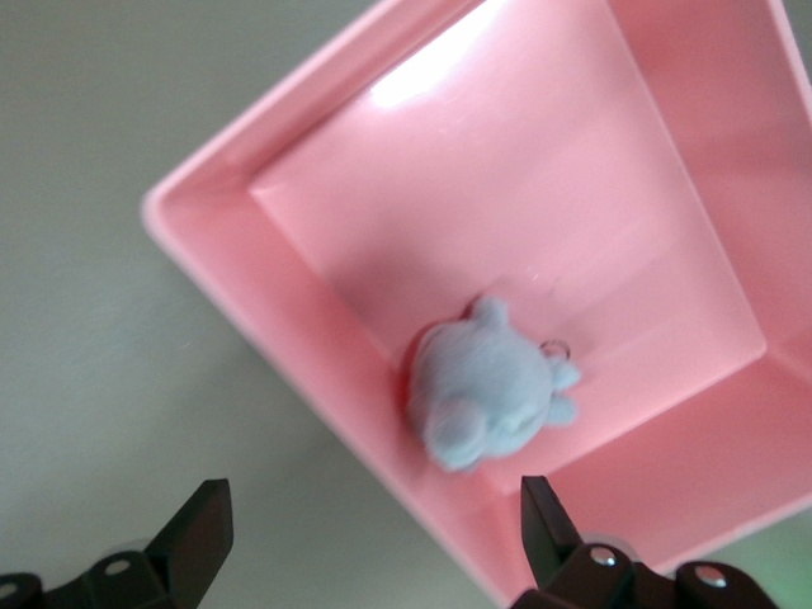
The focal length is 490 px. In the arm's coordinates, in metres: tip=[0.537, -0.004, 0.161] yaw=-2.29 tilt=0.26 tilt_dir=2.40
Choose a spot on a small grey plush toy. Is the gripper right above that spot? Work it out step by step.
Small grey plush toy: pixel (486, 387)
Going straight down, the gripper lands at: (390, 304)
Offset right in the picture ≈ 0.054 m
Offset up in the picture ≈ -0.027 m
Picture right, in the arm's axes = (cos(yaw), sin(yaw)) = (cos(-2.29), sin(-2.29)) = (-0.659, -0.752)
Picture up, in the arm's axes = (-sin(yaw), cos(yaw)) = (0.752, -0.659)
Move = offset right * picture right + offset up * picture up = 0.054 * (-0.659, -0.752) + (-0.027) * (0.752, -0.659) = (-0.056, -0.023) m
Goal = tip + move = (0.537, -0.004) + (-0.056, -0.023) = (0.481, -0.027) m
Length of the move = sqrt((-0.056)^2 + (-0.023)^2) = 0.061 m
Lined up (within 0.02 m)? 0.061 >= 0.02, so no
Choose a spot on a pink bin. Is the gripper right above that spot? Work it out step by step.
Pink bin: pixel (596, 164)
Going straight down, the gripper lands at: (390, 304)
Offset right in the picture ≈ 0.123 m
Offset up in the picture ≈ 0.087 m
Picture right, in the arm's axes = (cos(yaw), sin(yaw)) = (cos(-2.29), sin(-2.29)) = (-0.659, -0.752)
Picture up, in the arm's axes = (-sin(yaw), cos(yaw)) = (0.752, -0.659)
Move = offset right * picture right + offset up * picture up = 0.123 * (-0.659, -0.752) + 0.087 * (0.752, -0.659) = (-0.016, -0.150) m
Goal = tip + move = (0.537, -0.004) + (-0.016, -0.150) = (0.521, -0.154) m
Length of the move = sqrt((-0.016)^2 + (-0.150)^2) = 0.151 m
Lined up (within 0.02 m)? 0.151 >= 0.02, so no
